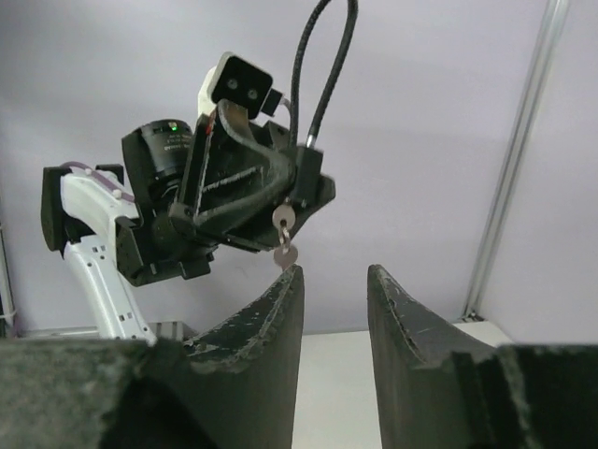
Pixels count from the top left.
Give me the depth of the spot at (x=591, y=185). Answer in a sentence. By my estimate, the spot at (x=591, y=185) is 72.3 cm from the camera.
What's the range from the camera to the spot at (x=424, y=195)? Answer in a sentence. Looking through the camera, the spot at (x=424, y=195) is about 89.5 cm away.
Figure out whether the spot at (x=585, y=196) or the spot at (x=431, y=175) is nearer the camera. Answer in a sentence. Of the spot at (x=431, y=175) and the spot at (x=585, y=196), nearest the camera position is the spot at (x=585, y=196).
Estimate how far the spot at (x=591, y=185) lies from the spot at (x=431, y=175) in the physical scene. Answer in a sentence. The direct distance between the spot at (x=431, y=175) and the spot at (x=591, y=185) works out to 31.3 cm.
